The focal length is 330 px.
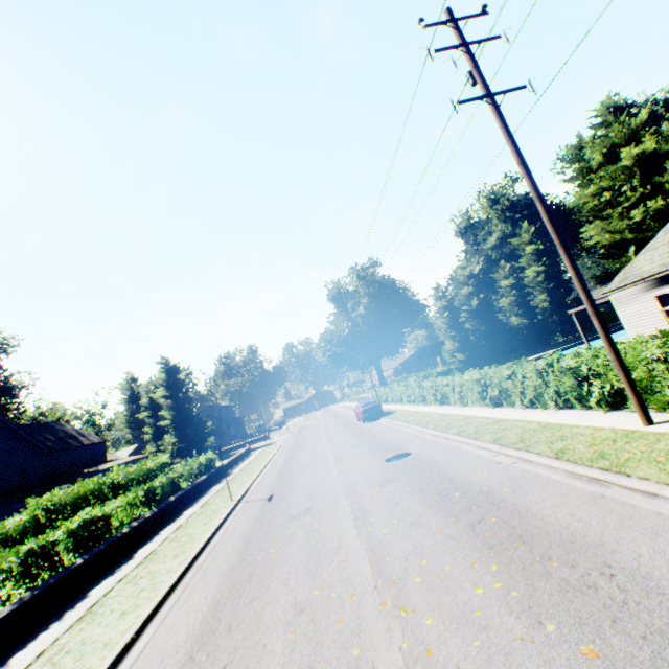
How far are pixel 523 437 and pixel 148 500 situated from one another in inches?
610

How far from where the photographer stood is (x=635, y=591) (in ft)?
11.6

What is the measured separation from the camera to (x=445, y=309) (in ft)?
141

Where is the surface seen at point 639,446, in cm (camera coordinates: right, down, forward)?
(595, 219, 653)

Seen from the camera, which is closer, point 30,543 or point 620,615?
point 620,615

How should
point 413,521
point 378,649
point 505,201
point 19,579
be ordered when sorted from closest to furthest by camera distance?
point 378,649 < point 413,521 < point 19,579 < point 505,201

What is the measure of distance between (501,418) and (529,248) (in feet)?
133

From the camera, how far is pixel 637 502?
5.04 meters

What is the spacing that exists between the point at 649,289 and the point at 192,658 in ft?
71.6

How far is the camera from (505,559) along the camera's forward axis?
4.73 metres

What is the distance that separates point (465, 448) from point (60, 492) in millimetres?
21323

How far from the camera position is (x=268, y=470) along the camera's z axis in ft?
65.3

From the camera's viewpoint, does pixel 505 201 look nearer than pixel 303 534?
No

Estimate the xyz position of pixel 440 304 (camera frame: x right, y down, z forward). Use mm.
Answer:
(13590, -3816, 42844)

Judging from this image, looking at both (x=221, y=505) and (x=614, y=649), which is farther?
(x=221, y=505)

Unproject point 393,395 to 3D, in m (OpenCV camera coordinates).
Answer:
(5.85, 6.06, 33.16)

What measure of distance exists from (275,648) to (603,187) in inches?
2039

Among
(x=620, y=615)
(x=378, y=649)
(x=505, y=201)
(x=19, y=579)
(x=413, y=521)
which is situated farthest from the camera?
(x=505, y=201)

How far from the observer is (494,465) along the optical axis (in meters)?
8.45

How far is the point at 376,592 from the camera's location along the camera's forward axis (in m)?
4.98

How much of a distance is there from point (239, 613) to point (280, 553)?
1.90 metres

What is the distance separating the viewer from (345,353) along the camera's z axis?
61781mm

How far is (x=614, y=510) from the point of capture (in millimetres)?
5020
